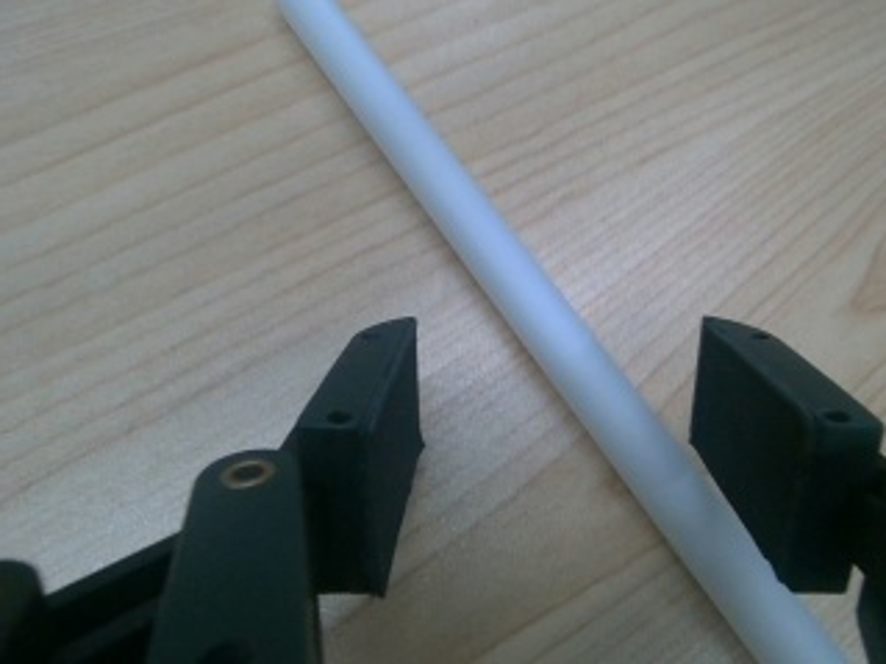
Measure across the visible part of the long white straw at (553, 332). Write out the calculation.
True size ≈ 1.1 cm
Opposite edges: (531, 350), (575, 316)
Apparent size = √((575 - 531)² + (350 - 316)²) = 56 px
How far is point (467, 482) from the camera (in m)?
0.118
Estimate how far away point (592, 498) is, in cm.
11.9
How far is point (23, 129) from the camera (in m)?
0.135
